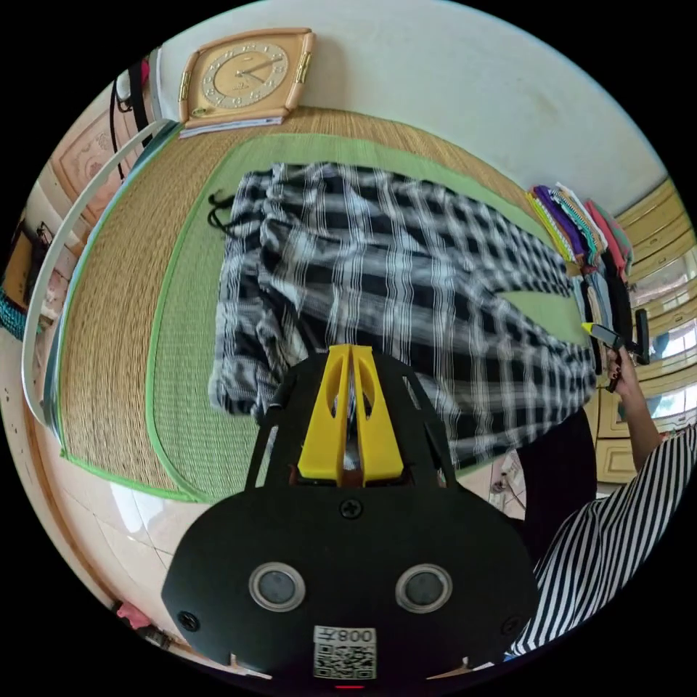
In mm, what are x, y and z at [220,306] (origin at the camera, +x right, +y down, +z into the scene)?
(-133, -50, 178)

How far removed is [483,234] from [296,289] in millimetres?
396

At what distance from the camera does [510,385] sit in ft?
0.838

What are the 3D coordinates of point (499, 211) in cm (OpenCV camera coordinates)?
(40.8, -39.7, 38.8)

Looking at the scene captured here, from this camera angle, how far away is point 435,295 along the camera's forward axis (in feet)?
0.807

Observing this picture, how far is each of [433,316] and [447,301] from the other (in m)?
0.036

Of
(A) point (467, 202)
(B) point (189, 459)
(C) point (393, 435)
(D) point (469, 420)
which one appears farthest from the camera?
(A) point (467, 202)

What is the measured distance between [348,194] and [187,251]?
9.59 inches

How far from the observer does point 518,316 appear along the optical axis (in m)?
0.295

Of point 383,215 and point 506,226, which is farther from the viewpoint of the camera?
point 506,226

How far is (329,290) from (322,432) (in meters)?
0.172

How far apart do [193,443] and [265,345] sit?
0.127 m

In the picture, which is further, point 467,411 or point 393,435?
point 467,411

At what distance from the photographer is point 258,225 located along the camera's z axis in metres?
0.208

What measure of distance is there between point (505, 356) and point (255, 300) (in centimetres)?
34.6

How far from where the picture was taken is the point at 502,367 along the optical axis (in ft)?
0.844

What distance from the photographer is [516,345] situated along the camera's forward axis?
0.278m

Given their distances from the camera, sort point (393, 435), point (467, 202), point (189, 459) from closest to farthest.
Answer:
point (393, 435) → point (189, 459) → point (467, 202)

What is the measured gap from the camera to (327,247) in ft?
0.750

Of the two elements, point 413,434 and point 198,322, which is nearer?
point 413,434

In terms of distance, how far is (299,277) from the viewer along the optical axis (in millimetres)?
208

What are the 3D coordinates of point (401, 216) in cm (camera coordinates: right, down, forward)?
(7.7, -21.7, 27.1)

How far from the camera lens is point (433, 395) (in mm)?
218
